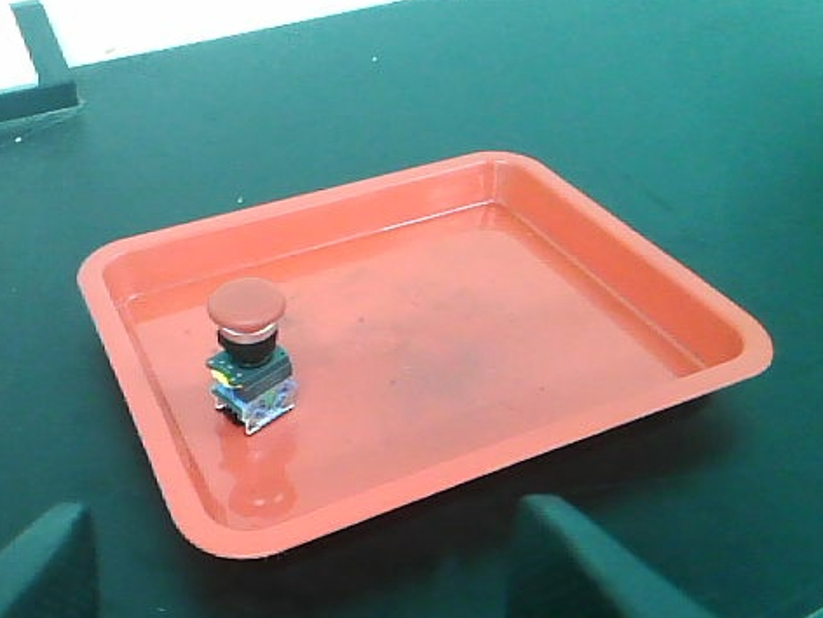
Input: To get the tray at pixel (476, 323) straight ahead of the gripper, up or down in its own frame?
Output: down
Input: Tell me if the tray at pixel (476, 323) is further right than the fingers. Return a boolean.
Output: true
